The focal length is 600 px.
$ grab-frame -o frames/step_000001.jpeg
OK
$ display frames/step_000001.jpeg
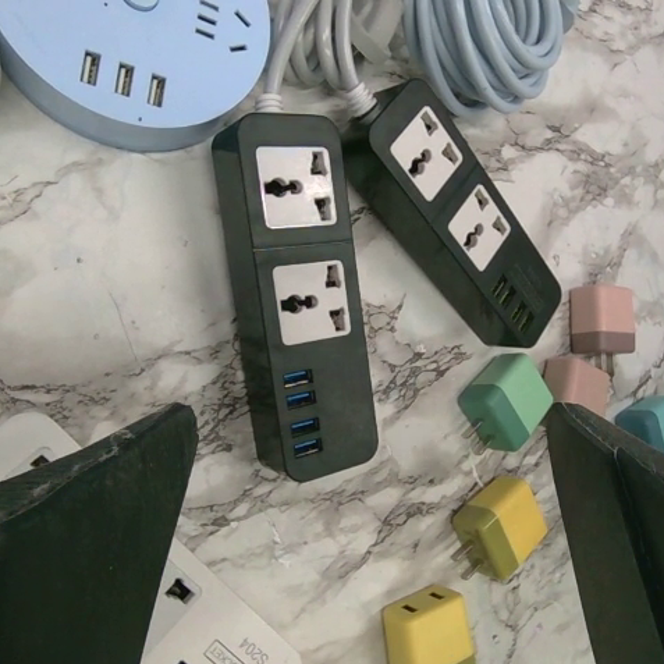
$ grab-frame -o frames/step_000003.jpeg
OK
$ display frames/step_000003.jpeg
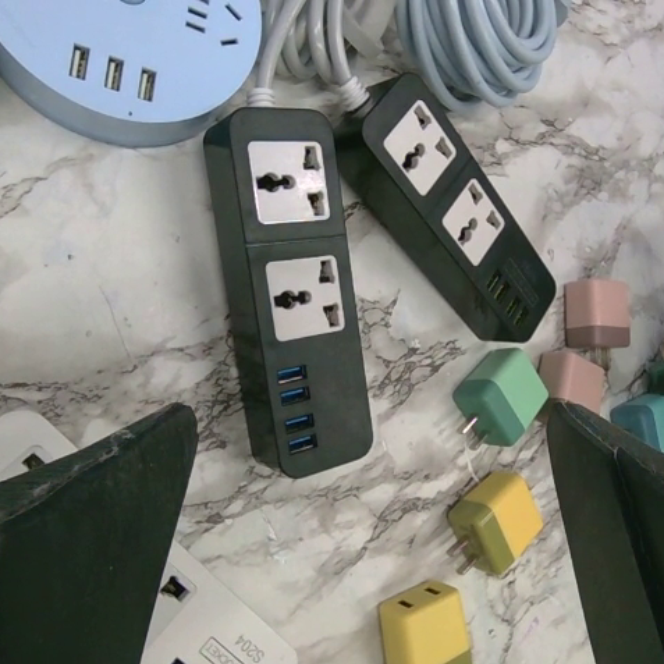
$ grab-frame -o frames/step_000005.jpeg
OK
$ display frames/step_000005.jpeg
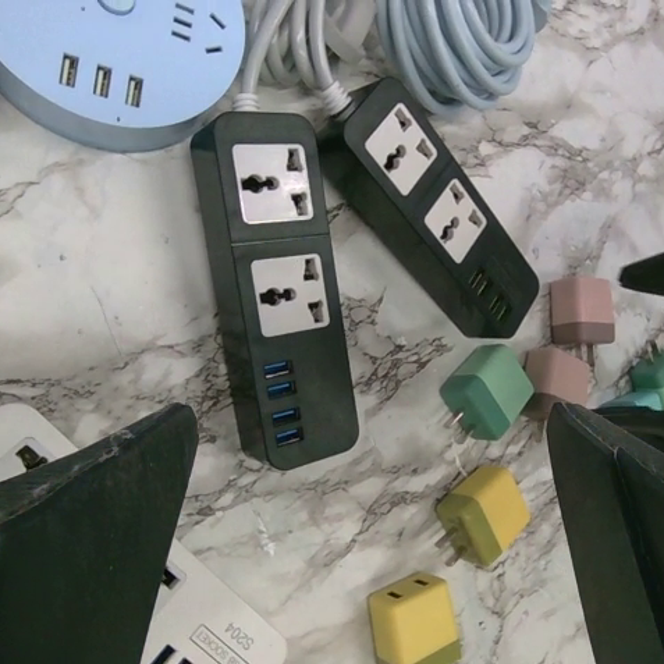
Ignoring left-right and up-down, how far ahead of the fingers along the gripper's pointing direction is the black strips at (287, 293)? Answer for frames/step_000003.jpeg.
Roughly 10.3cm.
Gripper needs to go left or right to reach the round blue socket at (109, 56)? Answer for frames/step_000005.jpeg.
Left.
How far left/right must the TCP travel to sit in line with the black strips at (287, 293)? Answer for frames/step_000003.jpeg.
Left 4.3cm.
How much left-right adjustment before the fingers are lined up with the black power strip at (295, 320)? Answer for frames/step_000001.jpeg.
Left 3.9cm.
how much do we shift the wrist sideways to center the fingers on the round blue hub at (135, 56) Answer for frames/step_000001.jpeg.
Left 9.7cm.
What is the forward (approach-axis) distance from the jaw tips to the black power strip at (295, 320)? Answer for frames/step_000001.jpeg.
Roughly 9.3cm.
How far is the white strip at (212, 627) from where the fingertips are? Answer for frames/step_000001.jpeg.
Roughly 14.7cm.
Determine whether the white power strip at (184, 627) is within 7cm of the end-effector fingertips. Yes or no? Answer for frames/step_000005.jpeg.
No.
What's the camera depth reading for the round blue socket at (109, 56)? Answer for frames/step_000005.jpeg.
Roughly 24.1cm.
